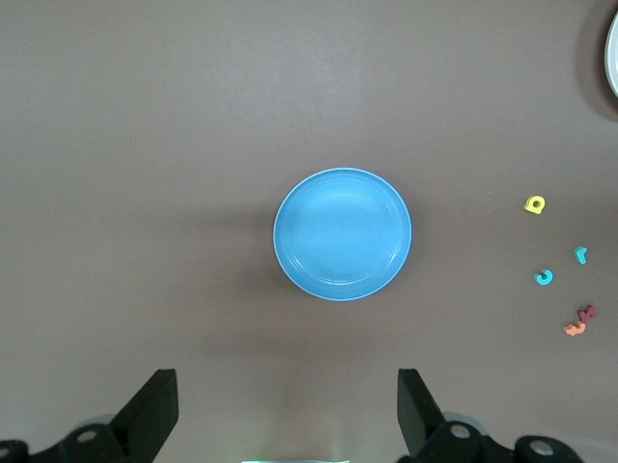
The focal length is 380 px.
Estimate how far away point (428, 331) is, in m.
0.606
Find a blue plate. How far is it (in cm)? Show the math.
Pixel: (342, 236)
Endpoints: (294, 282), (390, 186)
Size in pixels = sqrt((390 - 294)^2 + (282 - 186)^2) = 136 px
True size ≈ 19.7 cm
Distance = focal length * true size / size in pixels = 380 * 19.7 / 136 = 55.0 cm
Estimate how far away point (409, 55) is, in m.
0.499
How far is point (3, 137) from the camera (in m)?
0.510
